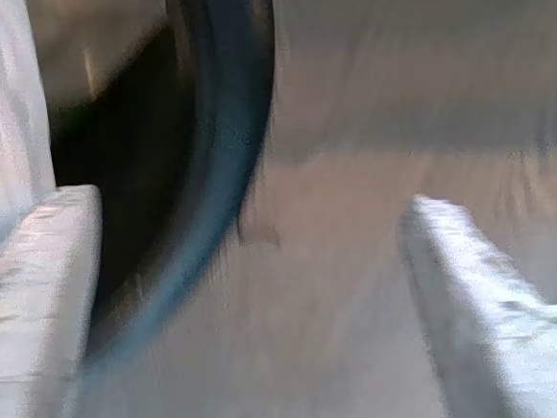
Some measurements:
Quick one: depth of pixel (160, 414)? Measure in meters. Roughly 0.75 meters.
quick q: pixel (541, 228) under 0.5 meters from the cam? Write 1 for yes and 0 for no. 0
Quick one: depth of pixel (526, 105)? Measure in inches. Pixel (526, 105) sits about 25 inches away.
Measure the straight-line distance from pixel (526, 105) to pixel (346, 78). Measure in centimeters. My estimate is 20 centimeters.
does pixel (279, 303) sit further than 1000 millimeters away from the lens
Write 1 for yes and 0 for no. 0
